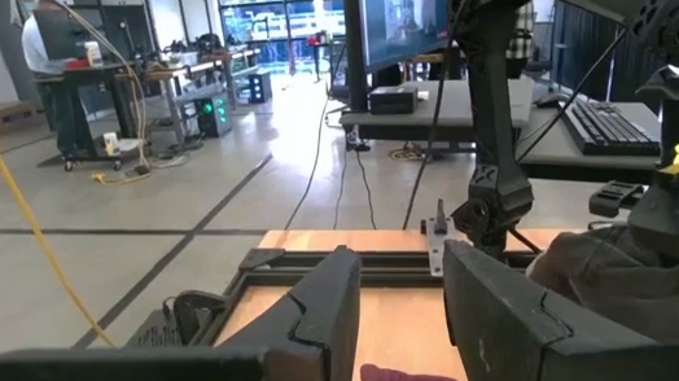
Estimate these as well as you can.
Operator: So how far away from us is pixel (319, 101) in this picture? (Unit: meters)
Robot: 5.81
Operator: How far does the camera sit from pixel (86, 322)? (Unit: meters)
Robot: 2.04
Operator: What is the true 3D distance from pixel (525, 332) to pixel (128, 115)? (Unit: meters)
Robot: 4.95
Operator: What is the depth value of pixel (136, 26)? (Unit: meters)
Robot: 4.59
Operator: Say which is more distant from the camera: pixel (128, 115) or pixel (598, 171).
Robot: pixel (128, 115)
Operator: Which is nearer to the camera, would you say: pixel (285, 46) or pixel (525, 332)?
Robot: pixel (525, 332)
